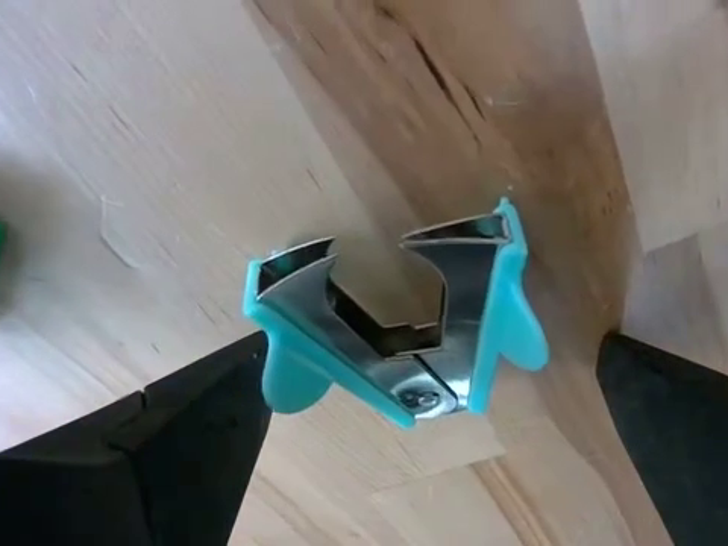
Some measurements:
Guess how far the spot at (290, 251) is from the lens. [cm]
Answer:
8.6
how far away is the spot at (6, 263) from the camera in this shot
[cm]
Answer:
9.6
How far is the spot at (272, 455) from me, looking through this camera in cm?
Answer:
12.2
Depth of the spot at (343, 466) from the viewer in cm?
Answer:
12.2
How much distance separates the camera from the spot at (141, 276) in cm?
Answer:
9.5
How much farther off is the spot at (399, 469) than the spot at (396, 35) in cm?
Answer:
5.3
